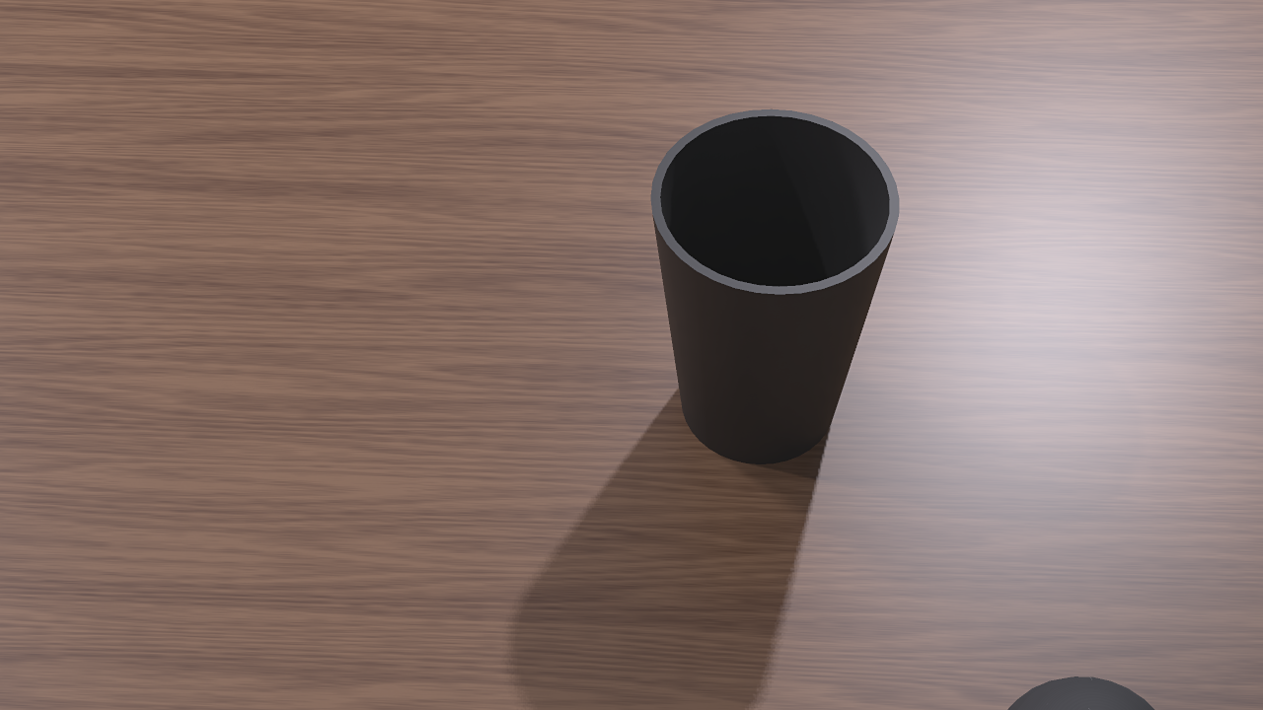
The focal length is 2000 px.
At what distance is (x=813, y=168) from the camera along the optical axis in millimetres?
655

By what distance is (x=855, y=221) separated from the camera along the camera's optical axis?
2.143ft

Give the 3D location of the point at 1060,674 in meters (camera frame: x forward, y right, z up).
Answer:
(0.640, 0.137, -0.102)

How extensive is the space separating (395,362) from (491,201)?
0.083 metres

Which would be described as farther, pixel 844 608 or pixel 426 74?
pixel 426 74

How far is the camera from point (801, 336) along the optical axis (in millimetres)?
621

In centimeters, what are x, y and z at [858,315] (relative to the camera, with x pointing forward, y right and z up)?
(63.2, 7.2, 1.3)

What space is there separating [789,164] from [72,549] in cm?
27.1

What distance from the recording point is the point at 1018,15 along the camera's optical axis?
82.7 cm

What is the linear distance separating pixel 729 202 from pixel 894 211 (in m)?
0.069

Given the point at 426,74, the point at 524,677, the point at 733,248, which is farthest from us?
the point at 426,74

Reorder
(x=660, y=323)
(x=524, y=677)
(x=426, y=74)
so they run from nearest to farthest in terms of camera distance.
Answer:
(x=524, y=677), (x=660, y=323), (x=426, y=74)

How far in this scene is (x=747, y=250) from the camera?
2.249 ft

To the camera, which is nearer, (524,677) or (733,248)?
(524,677)

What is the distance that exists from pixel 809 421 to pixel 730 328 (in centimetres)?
6.7

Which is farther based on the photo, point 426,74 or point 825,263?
point 426,74

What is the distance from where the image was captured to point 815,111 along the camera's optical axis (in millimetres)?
793

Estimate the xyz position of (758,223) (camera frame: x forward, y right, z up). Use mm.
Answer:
(677, 43, 44)

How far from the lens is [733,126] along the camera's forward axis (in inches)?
25.36

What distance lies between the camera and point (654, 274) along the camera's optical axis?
2.433 ft

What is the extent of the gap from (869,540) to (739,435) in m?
0.056

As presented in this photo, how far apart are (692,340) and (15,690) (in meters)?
0.242

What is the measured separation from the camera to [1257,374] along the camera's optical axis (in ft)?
2.340
